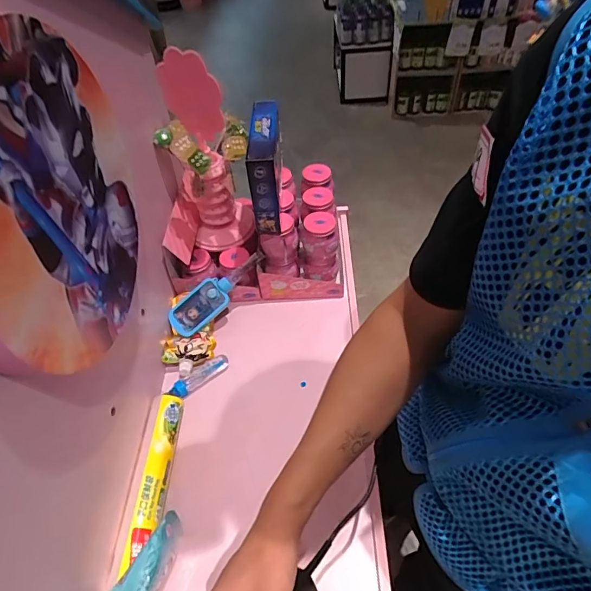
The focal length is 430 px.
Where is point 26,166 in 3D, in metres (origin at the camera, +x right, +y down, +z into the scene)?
(-0.202, -0.097, 0.323)

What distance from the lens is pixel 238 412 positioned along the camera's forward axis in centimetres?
67.6

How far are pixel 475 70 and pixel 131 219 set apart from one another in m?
2.545

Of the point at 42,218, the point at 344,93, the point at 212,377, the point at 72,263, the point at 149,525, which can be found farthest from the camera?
the point at 344,93

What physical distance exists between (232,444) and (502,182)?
52.7 cm

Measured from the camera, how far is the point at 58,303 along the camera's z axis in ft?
1.201

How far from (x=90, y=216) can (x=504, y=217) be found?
36.6 cm

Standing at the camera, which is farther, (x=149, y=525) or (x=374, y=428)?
(x=149, y=525)

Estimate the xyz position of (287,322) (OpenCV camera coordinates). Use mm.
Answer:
(-15, 49, 794)

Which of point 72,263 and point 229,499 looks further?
point 229,499

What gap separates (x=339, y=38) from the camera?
2.465m

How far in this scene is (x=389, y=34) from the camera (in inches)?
96.51

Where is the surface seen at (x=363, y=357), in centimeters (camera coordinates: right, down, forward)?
(6.9, 6.4, 44.1)

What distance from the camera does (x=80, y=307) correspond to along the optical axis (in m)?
0.401

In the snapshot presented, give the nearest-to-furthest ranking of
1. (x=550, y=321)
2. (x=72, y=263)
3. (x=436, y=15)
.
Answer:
(x=550, y=321) → (x=72, y=263) → (x=436, y=15)

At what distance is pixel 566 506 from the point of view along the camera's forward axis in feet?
0.930

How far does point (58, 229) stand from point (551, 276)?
37.5 centimetres

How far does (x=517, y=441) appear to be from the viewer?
0.332m

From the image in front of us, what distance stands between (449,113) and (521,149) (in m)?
2.692

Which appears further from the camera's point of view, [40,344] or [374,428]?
[374,428]

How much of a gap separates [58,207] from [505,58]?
2719 mm

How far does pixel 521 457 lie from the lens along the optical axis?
324 mm

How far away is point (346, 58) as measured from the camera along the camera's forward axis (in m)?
2.477
